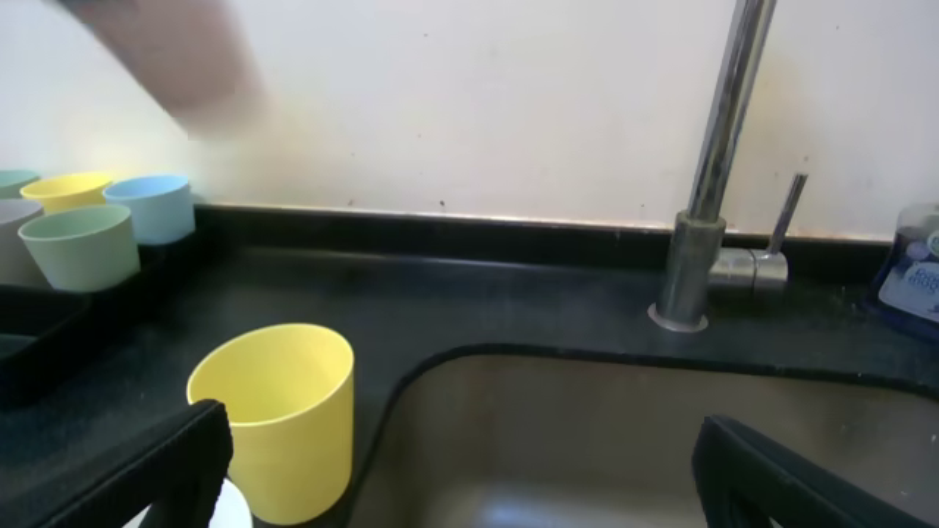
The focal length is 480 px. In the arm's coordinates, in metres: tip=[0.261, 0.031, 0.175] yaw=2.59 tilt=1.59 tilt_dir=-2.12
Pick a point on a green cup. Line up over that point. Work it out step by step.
Green cup: at (81, 241)
Spot straight below the gripper: below the image
Offset right in the image ~ -0.304 m
Offset up in the image ~ 0.255 m
Image right, in the arm's axes = (cos(yaw), sin(yaw)) = (cos(2.59), sin(2.59)) = (-0.852, 0.524)
Image up, in the arm's axes = (-sin(yaw), cos(yaw)) = (-0.524, -0.852)
Move = offset right * image right + offset up * image up = -0.304 * (-0.852, 0.524) + 0.255 * (-0.524, -0.852) = (0.125, -0.377) m
New position = tip + move = (0.261, 0.031) + (0.125, -0.377) = (0.386, -0.346) m
Length of the move = sqrt(0.125**2 + (-0.377)**2) = 0.397 m
Already lined up (within 0.02 m)? 0.397 >= 0.02, so no
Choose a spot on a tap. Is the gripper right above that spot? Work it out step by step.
Tap: at (716, 175)
Spot straight below the gripper: below the image
Offset right in the image ~ 0.173 m
Offset up in the image ~ 0.265 m
Image right, in the arm's axes = (cos(yaw), sin(yaw)) = (cos(2.59), sin(2.59)) = (-0.852, 0.524)
Image up, in the arm's axes = (-sin(yaw), cos(yaw)) = (-0.524, -0.852)
Move = offset right * image right + offset up * image up = 0.173 * (-0.852, 0.524) + 0.265 * (-0.524, -0.852) = (-0.286, -0.135) m
New position = tip + move = (0.261, 0.031) + (-0.286, -0.135) = (-0.025, -0.104) m
Length of the move = sqrt((-0.286)**2 + (-0.135)**2) = 0.316 m
Lined up (within 0.02 m)? 0.316 >= 0.02, so no
